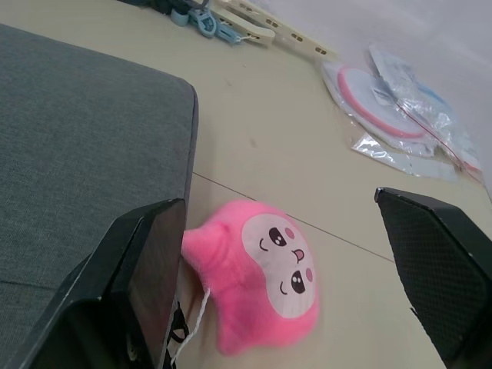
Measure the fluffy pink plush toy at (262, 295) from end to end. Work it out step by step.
True size ≈ 9.6 cm
Edges: (227, 204), (282, 345)
Size in the image = √((282 - 227)² + (345 - 204)²) = 151 px
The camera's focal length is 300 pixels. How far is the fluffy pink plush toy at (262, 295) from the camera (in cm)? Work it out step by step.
Distance = focal length × true size / size in the image = 300 × 9.6 / 151 = 19.1 cm
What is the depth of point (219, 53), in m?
0.429
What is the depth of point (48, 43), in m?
0.232
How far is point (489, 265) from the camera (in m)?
0.058
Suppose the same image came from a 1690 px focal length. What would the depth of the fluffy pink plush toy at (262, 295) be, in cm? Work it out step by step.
Distance = focal length × true size / size in the image = 1690 × 9.6 / 151 = 107.4 cm
